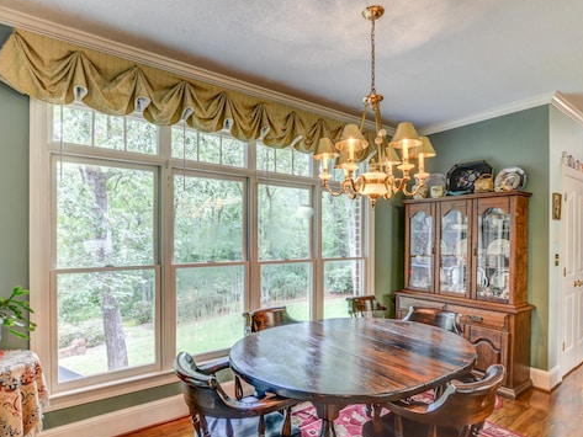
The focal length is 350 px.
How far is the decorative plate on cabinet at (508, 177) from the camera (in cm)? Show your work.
Opposite edges: (494, 179), (526, 179)
Actual span ≈ 31.1 cm
Apparent span = 526 - 494 = 32 px
Depth = focal length * actual span / apparent span = 350 * 31.1 / 32 = 340.2 cm
